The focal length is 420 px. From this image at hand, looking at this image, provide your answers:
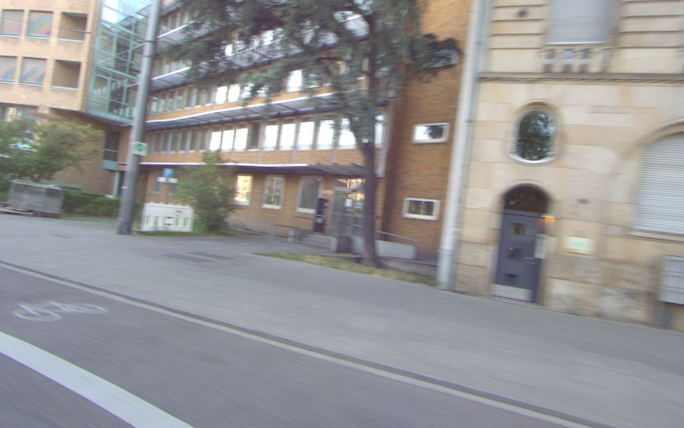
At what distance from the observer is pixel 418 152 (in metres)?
17.7

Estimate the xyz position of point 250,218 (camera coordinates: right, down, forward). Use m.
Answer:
(-5.27, 0.28, 24.52)

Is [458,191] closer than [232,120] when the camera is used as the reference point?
Yes

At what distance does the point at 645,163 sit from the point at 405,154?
383 inches

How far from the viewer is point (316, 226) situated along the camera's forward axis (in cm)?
1941

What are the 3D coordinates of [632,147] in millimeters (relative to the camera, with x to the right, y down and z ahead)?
(6838, -1513, 9576)

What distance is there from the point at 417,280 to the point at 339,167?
31.8 feet

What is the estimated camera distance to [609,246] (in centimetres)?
963

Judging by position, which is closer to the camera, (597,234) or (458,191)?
(597,234)

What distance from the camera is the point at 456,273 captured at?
1056cm

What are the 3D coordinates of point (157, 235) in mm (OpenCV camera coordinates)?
(-6549, 757, 15122)

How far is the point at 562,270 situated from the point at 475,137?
148 inches

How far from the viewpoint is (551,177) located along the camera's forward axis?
9.96 metres

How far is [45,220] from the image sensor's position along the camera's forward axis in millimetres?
15945

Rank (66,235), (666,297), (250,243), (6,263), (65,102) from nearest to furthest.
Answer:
1. (6,263)
2. (666,297)
3. (66,235)
4. (250,243)
5. (65,102)

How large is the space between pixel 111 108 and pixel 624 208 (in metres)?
46.0

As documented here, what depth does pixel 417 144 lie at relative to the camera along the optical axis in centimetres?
1775

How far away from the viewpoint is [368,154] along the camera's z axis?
531 inches

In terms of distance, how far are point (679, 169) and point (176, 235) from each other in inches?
614

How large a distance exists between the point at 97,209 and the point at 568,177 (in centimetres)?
2102

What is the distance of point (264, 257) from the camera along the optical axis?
12.6 m

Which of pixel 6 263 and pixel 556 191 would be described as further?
pixel 556 191

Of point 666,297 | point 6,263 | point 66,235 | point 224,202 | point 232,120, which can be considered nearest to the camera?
point 6,263
